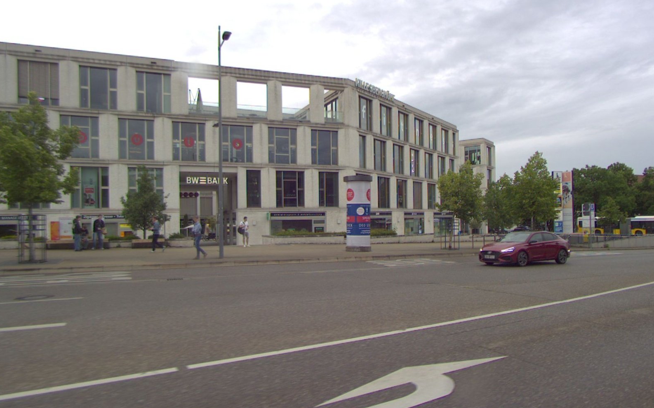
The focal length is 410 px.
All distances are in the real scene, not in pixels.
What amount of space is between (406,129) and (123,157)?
107ft

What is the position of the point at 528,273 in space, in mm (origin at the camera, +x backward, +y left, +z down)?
(-12287, -6028, 2005)

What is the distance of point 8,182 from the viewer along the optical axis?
15.1 metres

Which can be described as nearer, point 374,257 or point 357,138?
point 374,257

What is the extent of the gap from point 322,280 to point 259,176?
27.5 metres

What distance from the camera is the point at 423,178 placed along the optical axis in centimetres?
5415

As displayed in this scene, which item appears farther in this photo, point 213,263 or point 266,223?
point 266,223

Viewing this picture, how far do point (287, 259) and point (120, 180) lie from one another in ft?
72.7

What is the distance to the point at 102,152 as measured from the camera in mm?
32971

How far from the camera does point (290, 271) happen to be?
13.9 metres

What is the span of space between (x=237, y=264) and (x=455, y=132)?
54.5 metres

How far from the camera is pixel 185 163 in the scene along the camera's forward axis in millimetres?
35266

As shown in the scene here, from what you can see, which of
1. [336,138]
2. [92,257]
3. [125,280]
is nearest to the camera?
[125,280]

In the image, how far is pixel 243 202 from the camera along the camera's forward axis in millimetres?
36815

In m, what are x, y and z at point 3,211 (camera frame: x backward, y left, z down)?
(-30.49, 24.77, 0.57)

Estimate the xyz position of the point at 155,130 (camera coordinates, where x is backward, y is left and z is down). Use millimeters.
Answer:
(-34410, 14643, -6023)

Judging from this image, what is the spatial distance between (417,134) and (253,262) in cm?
4105

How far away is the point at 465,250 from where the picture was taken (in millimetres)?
23250

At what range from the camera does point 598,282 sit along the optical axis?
1013 cm

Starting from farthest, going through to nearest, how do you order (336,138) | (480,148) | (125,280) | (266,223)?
(480,148) > (336,138) > (266,223) > (125,280)

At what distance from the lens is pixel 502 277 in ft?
37.1

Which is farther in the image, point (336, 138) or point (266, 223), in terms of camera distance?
point (336, 138)

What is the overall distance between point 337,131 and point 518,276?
99.3 feet
